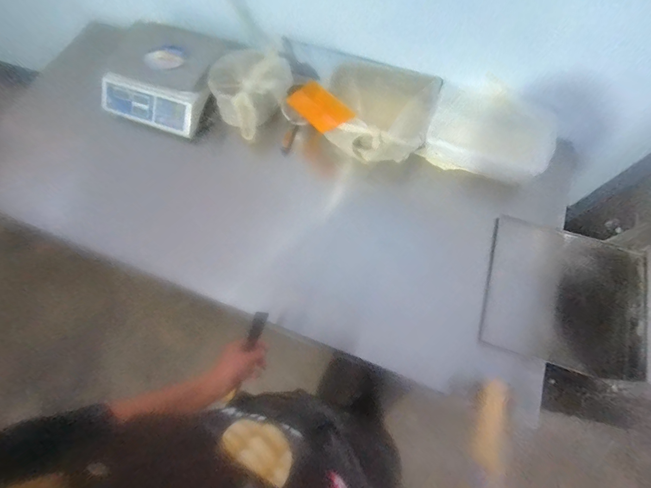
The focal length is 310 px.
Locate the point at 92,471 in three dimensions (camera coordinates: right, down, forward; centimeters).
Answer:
(-15.9, 15.5, 21.3)

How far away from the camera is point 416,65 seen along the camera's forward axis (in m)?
1.133

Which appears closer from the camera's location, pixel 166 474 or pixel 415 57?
pixel 166 474

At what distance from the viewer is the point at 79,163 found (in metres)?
1.018

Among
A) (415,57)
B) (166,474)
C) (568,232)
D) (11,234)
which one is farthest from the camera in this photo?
(415,57)

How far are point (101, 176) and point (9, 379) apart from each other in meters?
0.637

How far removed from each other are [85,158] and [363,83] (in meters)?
0.913

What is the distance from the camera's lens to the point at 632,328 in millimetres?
744

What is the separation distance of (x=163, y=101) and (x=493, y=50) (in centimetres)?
103.9

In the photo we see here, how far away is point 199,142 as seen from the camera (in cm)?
97.0

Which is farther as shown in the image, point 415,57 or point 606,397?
point 415,57

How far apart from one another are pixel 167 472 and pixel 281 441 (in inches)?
5.70

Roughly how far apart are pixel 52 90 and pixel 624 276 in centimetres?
166.8

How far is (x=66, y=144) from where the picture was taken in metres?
1.002

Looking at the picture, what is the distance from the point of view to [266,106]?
2.899 ft

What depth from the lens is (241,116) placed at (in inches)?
34.72

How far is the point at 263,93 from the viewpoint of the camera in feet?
2.836

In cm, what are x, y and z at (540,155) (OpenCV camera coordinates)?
(55.4, -22.9, 81.0)

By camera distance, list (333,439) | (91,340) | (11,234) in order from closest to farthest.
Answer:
(333,439), (11,234), (91,340)

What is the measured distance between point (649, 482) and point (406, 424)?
0.834 meters

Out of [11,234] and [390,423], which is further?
[390,423]

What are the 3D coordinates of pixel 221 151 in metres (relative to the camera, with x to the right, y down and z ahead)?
(-0.318, -0.285, 0.961)

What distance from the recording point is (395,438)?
124.8 centimetres
